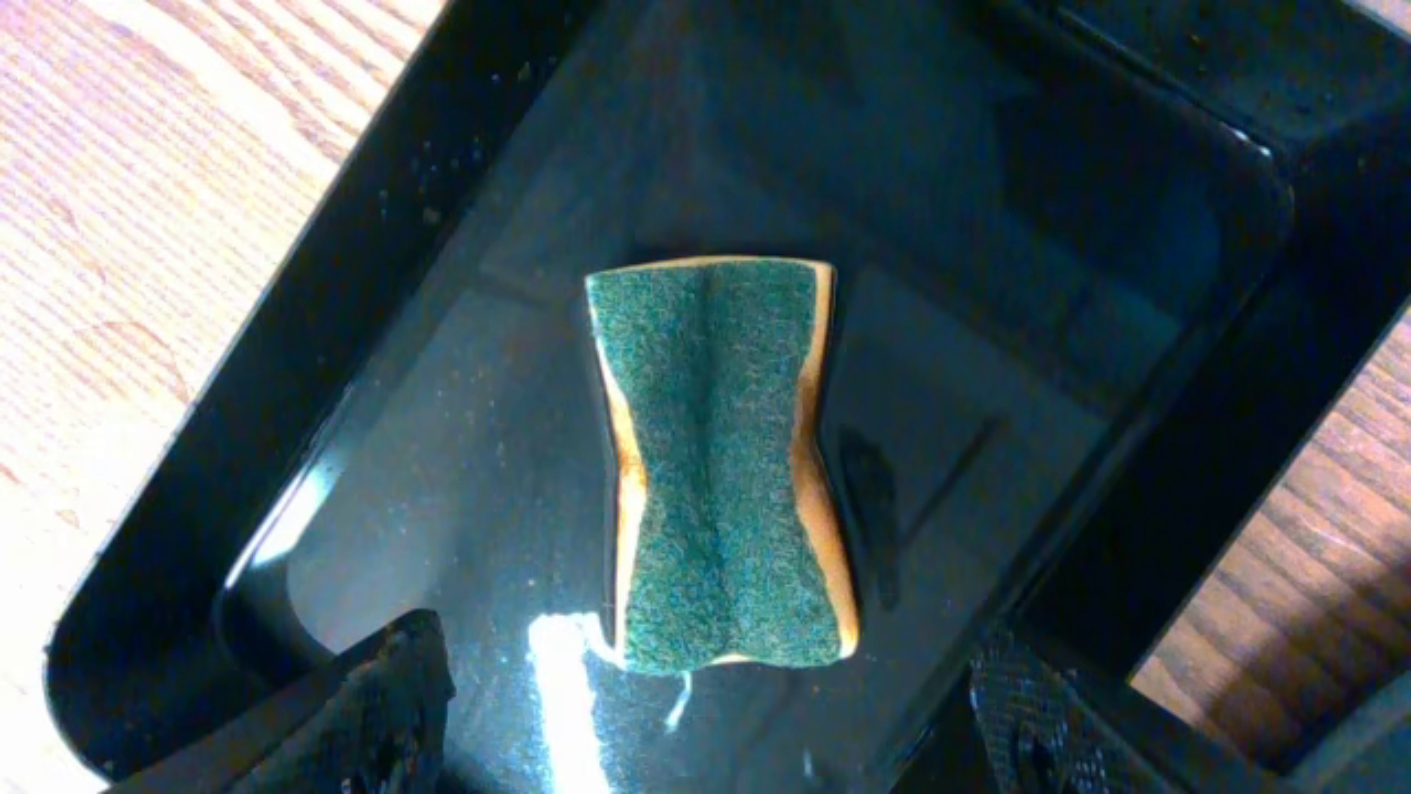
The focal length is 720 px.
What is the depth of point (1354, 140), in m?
0.149
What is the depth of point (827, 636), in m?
0.151
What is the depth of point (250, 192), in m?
0.194
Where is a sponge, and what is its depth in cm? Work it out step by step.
Location: (724, 464)
Edge pixels: (709, 256), (732, 661)
Span in the image = sqrt((732 - 709)^2 + (661 - 256)^2) = 406 px
Real span ≈ 8.7 cm
Depth = focal length * real span / span in the image = 720 * 8.7 / 406 = 15.4 cm
